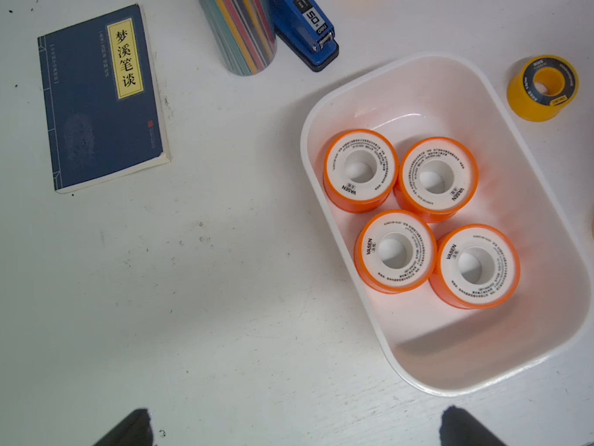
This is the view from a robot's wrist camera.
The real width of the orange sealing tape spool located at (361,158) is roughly 0.067m.
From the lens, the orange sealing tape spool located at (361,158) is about 0.285m away.
